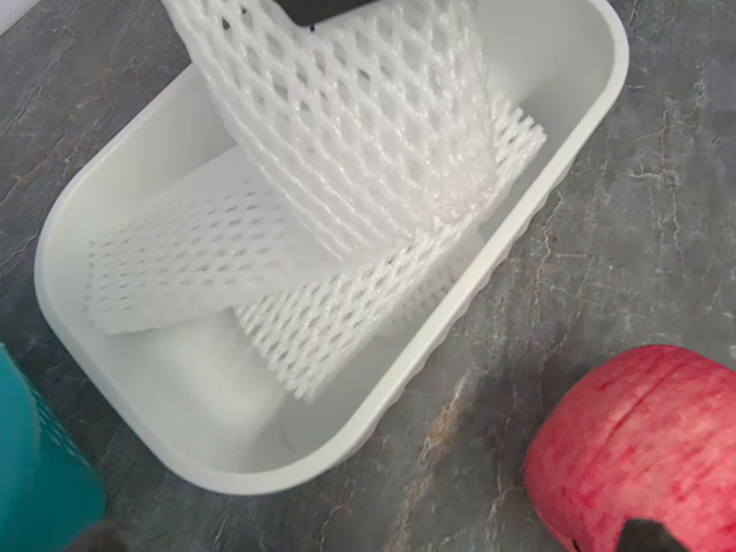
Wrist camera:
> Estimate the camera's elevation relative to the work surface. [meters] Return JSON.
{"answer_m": 0.236}
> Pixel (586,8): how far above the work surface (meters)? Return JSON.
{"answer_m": 0.064}
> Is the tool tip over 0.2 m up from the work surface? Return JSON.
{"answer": false}
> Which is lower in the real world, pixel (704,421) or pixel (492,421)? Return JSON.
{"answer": "pixel (492,421)"}
